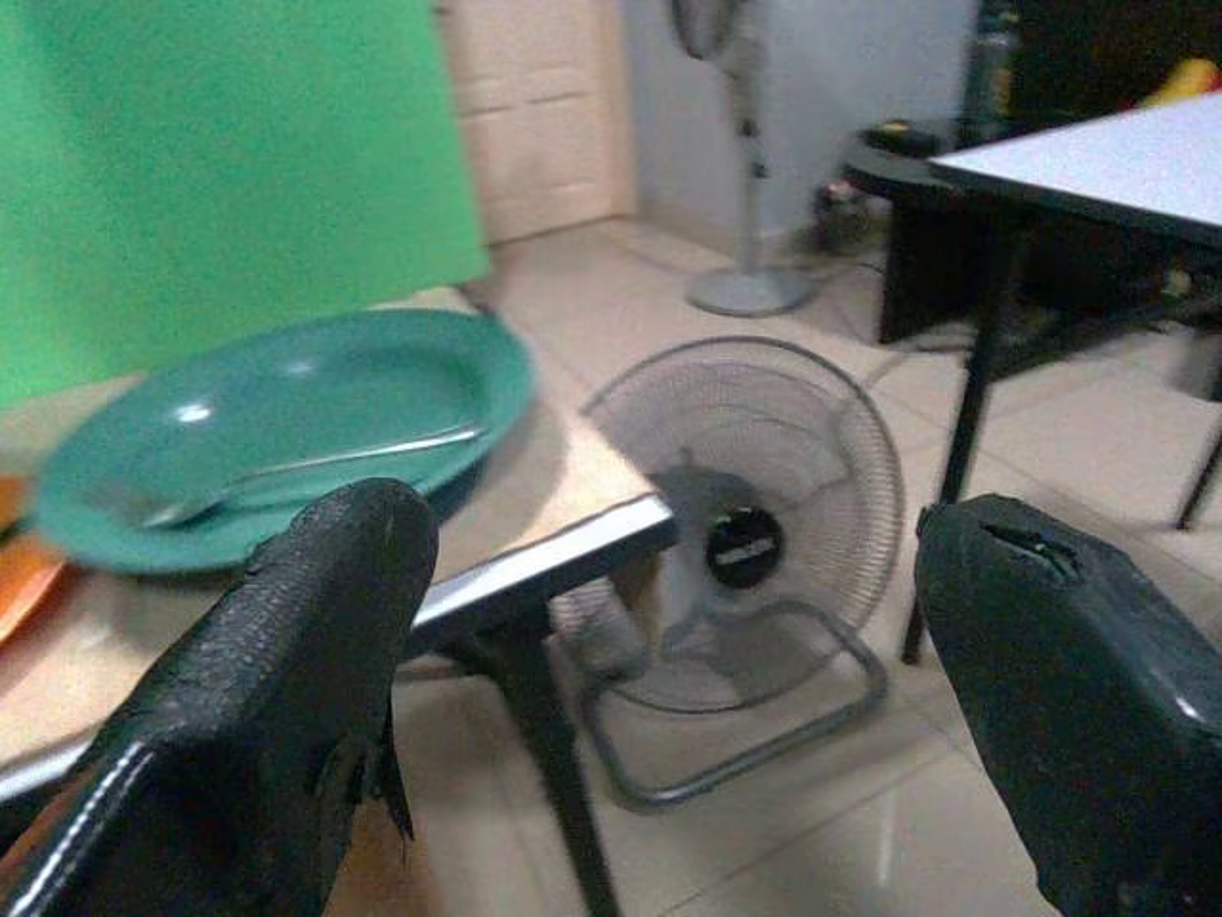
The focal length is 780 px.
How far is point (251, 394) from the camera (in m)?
0.436
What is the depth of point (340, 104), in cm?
50.4
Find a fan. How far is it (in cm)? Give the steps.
Pixel: (766, 449)
Edges: (705, 787), (750, 337)
Size in the image = √((750 - 705)² + (787 - 337)²) = 452 px
Actual size ≈ 53.2 cm
Distance from the camera = focal length × actual size / size in the image = 780 × 53.2 / 452 = 91.8 cm
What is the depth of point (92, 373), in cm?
50.9
